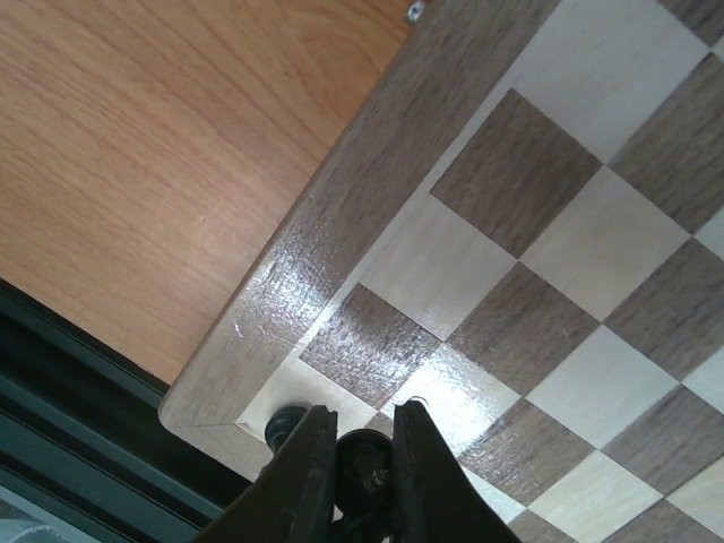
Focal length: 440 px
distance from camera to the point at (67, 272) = 6.1 inches
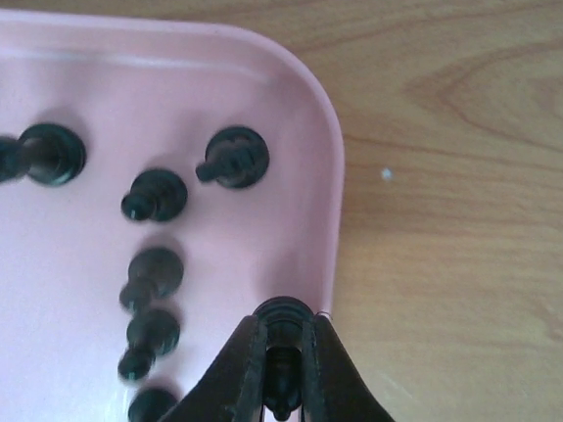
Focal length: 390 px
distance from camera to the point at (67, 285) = 4.6 inches
